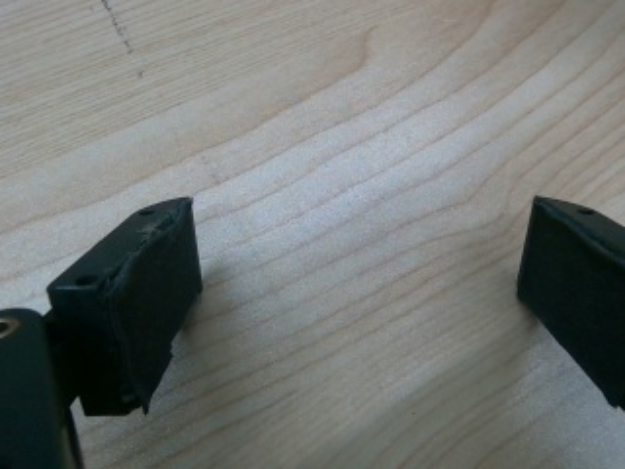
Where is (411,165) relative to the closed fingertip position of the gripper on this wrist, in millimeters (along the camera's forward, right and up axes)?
(4, 12, 21)

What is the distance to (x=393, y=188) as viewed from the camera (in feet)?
0.367

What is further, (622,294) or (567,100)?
(567,100)

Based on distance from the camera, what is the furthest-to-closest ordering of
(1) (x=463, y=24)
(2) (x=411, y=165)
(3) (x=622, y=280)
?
(1) (x=463, y=24) > (2) (x=411, y=165) > (3) (x=622, y=280)

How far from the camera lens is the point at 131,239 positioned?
0.074m

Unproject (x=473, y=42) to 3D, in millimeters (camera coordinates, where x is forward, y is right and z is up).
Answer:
(133, 52, 62)

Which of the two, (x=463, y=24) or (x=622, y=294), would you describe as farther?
(x=463, y=24)

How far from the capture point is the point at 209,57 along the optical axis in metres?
0.133

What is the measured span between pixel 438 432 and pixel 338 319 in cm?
3.2

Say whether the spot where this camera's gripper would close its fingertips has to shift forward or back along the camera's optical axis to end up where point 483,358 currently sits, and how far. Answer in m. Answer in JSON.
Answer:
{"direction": "back", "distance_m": 0.018}

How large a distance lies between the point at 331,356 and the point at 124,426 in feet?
0.149

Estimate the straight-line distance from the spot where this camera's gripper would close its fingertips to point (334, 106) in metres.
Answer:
0.042

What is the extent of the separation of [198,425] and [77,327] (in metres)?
0.038

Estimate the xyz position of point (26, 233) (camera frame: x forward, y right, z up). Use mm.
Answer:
(109, -71, 0)

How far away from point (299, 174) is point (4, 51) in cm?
10.3

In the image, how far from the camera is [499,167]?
0.114 metres

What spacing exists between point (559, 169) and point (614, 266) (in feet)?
0.199

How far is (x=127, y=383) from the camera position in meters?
0.067

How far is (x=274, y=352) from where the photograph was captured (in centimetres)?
9.5

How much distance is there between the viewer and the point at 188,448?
88mm

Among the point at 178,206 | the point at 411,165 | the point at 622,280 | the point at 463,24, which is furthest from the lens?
the point at 463,24

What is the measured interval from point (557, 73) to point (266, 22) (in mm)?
94

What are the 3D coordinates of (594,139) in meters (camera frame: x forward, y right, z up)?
(0.117, 0.081, 0.027)

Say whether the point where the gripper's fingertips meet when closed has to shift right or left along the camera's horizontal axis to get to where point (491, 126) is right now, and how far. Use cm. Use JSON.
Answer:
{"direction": "right", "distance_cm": 3.6}

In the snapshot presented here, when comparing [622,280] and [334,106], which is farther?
[334,106]

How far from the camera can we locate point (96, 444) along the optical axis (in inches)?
3.48

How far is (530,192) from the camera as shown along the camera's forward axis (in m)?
0.110
